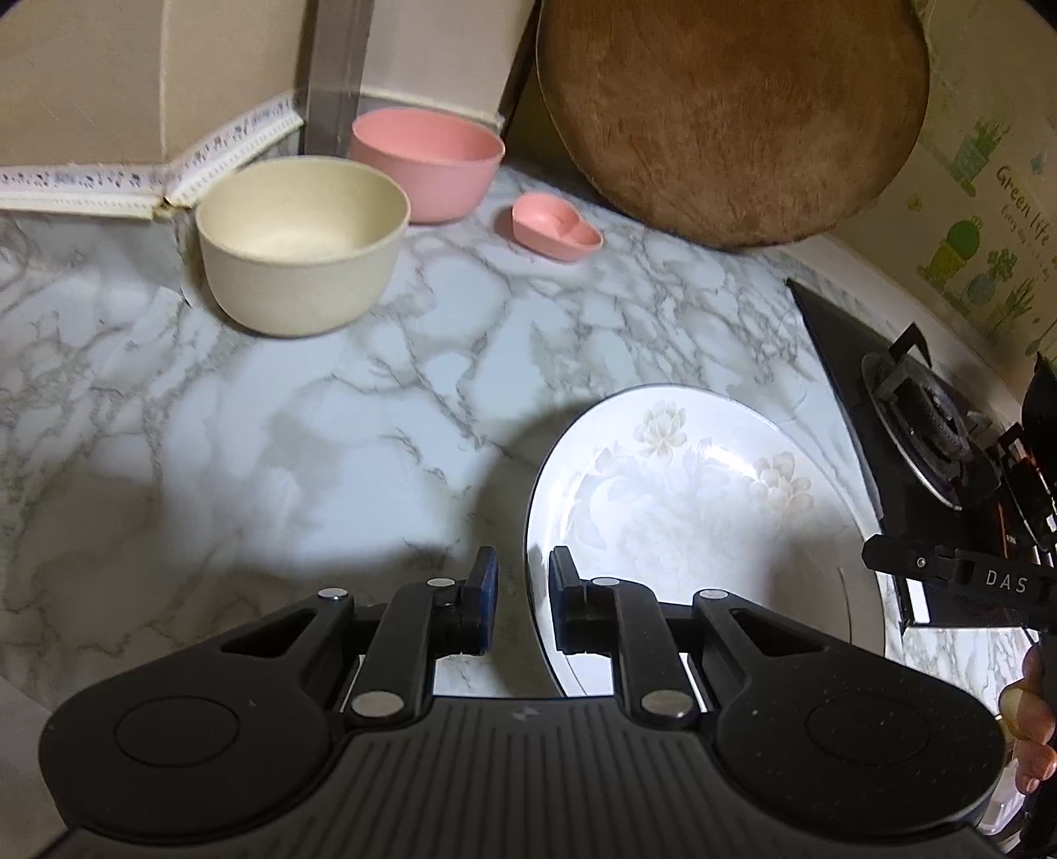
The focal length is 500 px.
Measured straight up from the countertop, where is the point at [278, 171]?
~53 mm
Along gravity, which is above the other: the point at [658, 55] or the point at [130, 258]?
the point at [658, 55]
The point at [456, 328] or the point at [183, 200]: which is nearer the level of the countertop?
the point at [456, 328]
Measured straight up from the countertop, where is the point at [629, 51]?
~156 mm
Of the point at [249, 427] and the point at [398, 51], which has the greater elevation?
the point at [398, 51]
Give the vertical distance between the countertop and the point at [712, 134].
~117 mm
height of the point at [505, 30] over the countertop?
~137 mm
